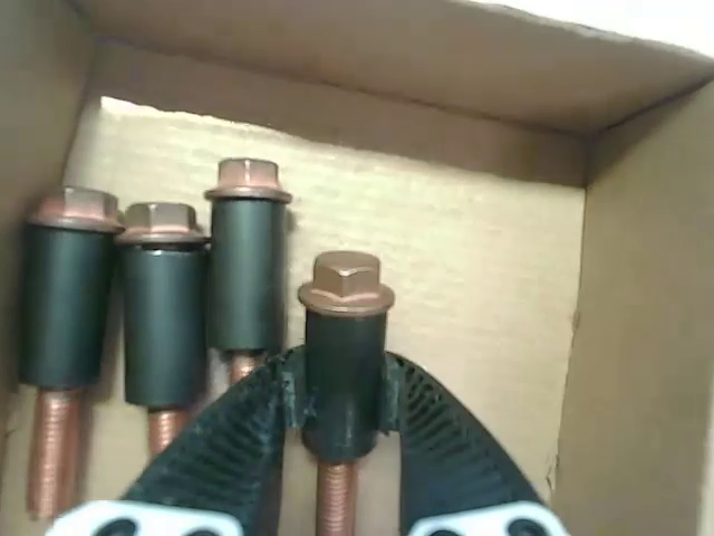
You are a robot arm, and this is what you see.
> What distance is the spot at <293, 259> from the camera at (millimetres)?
142
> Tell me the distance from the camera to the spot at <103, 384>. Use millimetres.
132
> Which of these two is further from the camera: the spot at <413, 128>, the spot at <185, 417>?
spot at <413, 128>
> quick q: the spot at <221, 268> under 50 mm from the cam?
No.
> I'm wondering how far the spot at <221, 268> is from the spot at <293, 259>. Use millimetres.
24
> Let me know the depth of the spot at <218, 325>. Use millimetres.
123
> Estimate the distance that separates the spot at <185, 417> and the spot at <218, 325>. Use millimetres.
24
